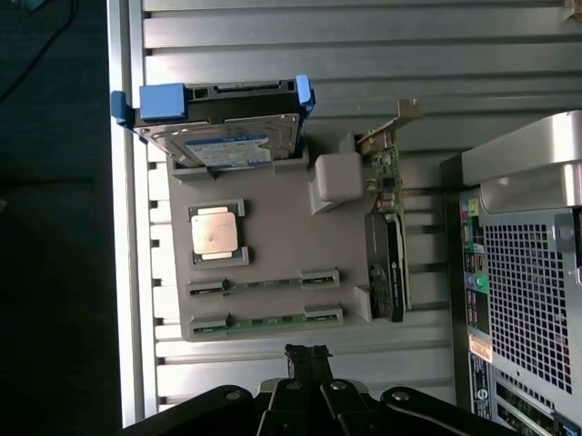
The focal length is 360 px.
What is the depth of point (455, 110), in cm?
38.0
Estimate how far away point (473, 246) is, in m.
0.34
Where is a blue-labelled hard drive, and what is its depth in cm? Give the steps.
Position in the image: (221, 127)
Opposite edges: (133, 131), (305, 120)
Span in pixels = √((305 − 133)² + (131 − 120)²) = 172 px
Physical span ≈ 10.7 cm
Depth = focal length × physical span ÷ span in pixels = 360 × 10.7 ÷ 172 = 22.4 cm
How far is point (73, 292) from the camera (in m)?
1.20
